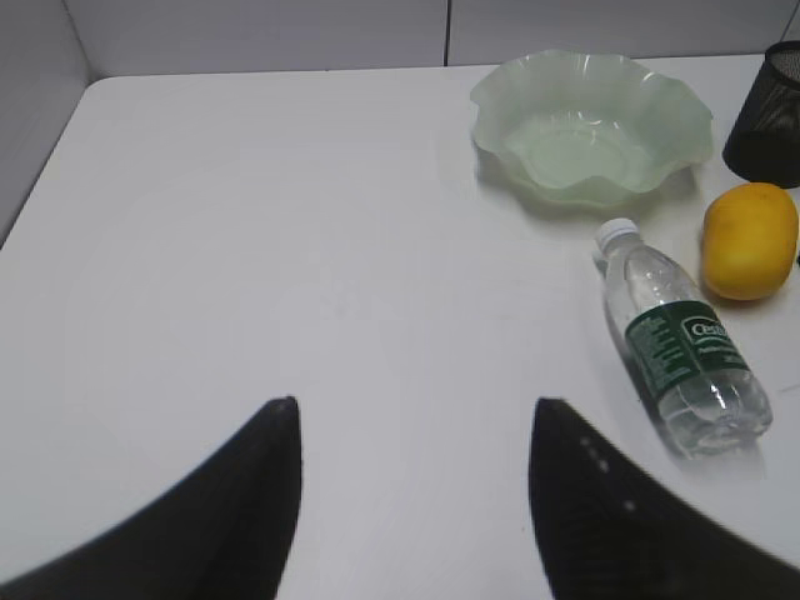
How far do the fingertips need to slide left or right to match up with the bottle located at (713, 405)? I need it in cm.
Right 17.2 cm.
Moving forward 30 cm along where it's aimed, does the hand stay short of the bottle? Return a boolean.
False
